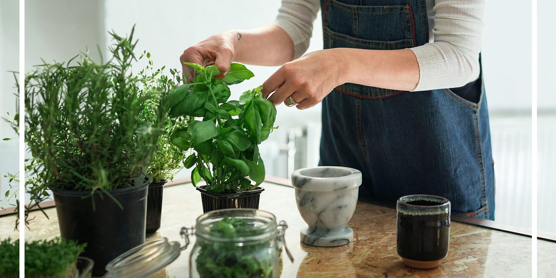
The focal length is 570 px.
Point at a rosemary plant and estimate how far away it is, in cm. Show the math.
Position in the image: (89, 124)
Edge pixels: (36, 204), (133, 29)
Size in the image = √((133 - 36)² + (204 - 29)²) = 200 px
Real size ≈ 24.4 cm
Depth = focal length · real size / size in the image = 570 · 24.4 / 200 = 69.5 cm
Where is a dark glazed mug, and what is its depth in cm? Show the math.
Position in the image: (423, 230)
Edge pixels: (422, 268), (423, 195)
Size in the image = √((423 - 422)² + (268 - 195)²) = 73 px
Real size ≈ 9.5 cm
Depth = focal length · real size / size in the image = 570 · 9.5 / 73 = 74.2 cm
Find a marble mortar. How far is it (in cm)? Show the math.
Position in the image: (326, 203)
Edge pixels: (326, 166), (327, 246)
Size in the image = √((327 - 326)² + (246 - 166)²) = 80 px
Real size ≈ 11.6 cm
Depth = focal length · real size / size in the image = 570 · 11.6 / 80 = 82.7 cm
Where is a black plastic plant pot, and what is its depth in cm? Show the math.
Position in the image: (229, 199)
Edge pixels: (201, 199), (259, 198)
Size in the image = √((259 - 201)² + (199 - 198)²) = 58 px
Real size ≈ 8.6 cm
Depth = focal length · real size / size in the image = 570 · 8.6 / 58 = 84.5 cm
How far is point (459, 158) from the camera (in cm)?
109.2
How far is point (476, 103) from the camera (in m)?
1.124
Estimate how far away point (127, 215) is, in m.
0.710
